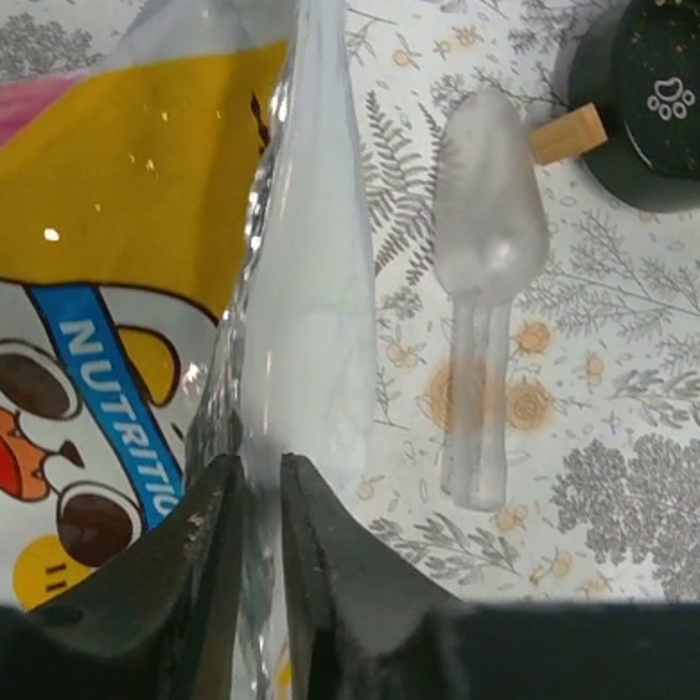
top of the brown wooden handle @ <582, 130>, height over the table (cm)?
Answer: It reaches 4.8 centimeters.
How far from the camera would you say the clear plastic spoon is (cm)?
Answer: It's 41.6 centimeters away.
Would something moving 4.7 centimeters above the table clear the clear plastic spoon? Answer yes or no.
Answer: Yes.
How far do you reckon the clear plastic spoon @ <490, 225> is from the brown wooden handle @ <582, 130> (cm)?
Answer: Somewhere around 6.6 centimeters.
